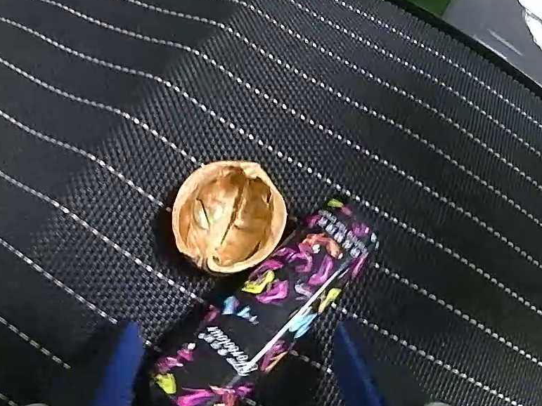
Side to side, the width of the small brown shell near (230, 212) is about 3.4 cm.
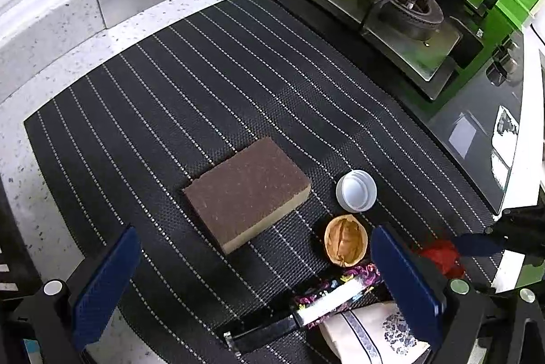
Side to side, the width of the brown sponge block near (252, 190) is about 6.9 cm.
